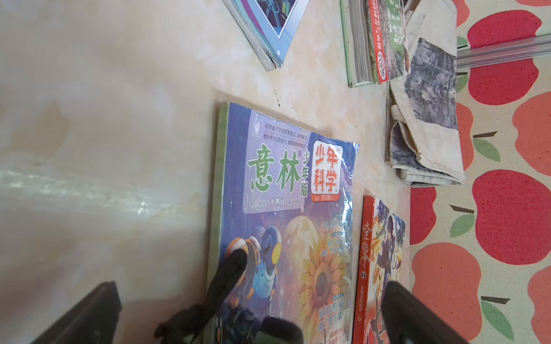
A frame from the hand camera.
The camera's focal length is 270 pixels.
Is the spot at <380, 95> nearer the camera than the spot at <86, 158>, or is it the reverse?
The spot at <86, 158>.
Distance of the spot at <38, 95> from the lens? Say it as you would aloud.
Nine centimetres.
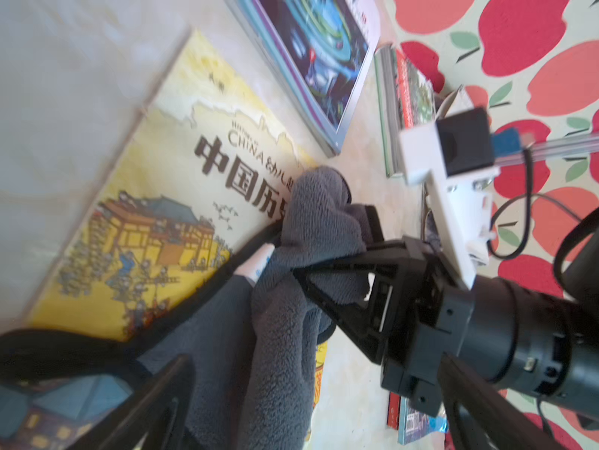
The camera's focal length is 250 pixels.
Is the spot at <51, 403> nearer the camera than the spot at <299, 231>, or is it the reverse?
The spot at <51, 403>.
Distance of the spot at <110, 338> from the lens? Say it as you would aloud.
Twelve centimetres.
